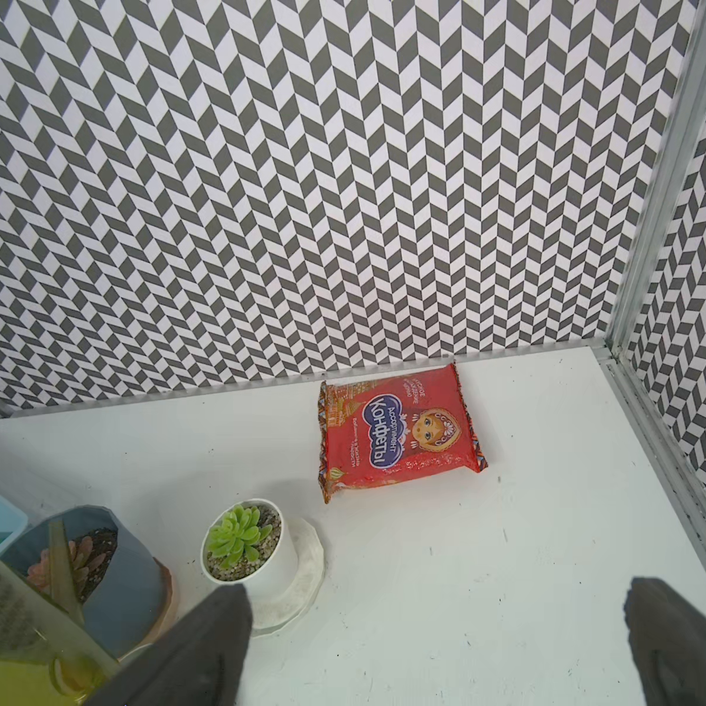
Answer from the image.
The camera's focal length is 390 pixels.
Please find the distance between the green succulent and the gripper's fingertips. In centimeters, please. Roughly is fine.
Approx. 40 cm
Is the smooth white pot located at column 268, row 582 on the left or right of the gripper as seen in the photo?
Left
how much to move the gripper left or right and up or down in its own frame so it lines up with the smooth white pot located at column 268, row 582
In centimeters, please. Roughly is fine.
15 cm to the left, 30 cm down
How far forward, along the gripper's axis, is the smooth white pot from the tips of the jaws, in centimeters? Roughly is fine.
Approx. 22 cm
